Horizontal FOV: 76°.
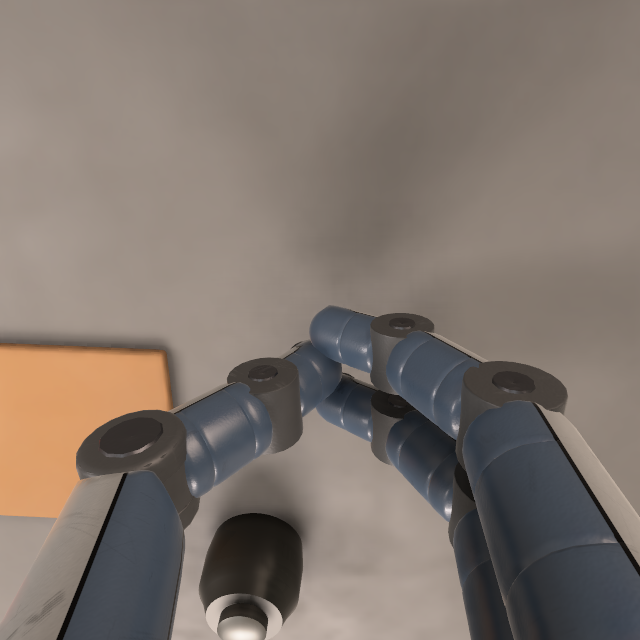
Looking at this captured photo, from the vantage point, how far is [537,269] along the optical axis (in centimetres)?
14.4

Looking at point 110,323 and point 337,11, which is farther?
point 110,323

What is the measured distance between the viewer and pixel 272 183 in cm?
13.6

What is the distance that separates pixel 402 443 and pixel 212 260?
0.09 meters

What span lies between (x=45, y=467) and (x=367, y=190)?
0.18 m

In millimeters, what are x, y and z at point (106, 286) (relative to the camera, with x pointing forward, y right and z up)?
(151, -79, 12)

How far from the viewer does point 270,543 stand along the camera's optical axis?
0.588 feet

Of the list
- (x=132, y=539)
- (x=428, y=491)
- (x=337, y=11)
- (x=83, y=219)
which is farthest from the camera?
(x=83, y=219)

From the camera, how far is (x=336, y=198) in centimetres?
13.7

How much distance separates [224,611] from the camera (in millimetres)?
166

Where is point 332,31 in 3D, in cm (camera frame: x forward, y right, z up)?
(11.9, 0.4, 8.5)

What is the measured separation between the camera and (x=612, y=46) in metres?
0.12

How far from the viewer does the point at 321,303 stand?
152 mm

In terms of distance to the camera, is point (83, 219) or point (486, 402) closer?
point (486, 402)

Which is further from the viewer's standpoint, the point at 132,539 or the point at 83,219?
the point at 83,219

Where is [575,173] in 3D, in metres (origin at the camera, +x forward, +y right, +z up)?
(0.132, 0.083, 0.048)

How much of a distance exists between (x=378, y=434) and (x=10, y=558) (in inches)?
8.68

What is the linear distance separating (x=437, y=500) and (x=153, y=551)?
0.06 meters

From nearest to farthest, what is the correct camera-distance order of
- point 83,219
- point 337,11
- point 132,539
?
point 132,539, point 337,11, point 83,219

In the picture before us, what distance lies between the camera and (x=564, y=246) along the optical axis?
0.14m

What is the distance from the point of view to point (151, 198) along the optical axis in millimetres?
139

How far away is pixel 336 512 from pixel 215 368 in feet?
0.30
